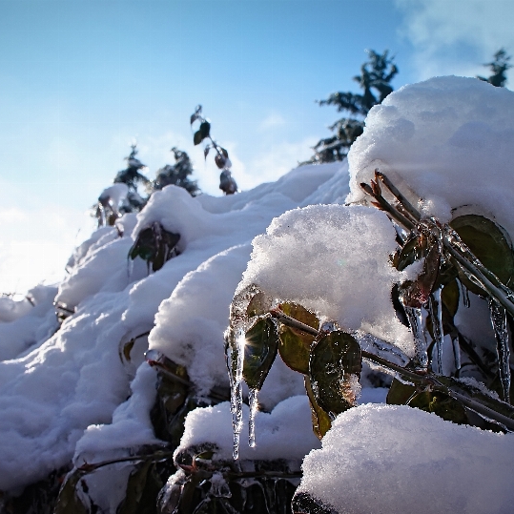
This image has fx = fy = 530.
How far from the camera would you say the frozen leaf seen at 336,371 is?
About 291 mm

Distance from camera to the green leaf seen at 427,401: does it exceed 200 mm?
Yes

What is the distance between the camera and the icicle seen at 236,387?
About 364 mm

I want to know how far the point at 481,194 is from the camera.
About 351 mm

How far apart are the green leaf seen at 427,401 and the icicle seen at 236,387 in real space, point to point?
About 123 mm

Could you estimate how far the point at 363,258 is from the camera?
About 339 mm

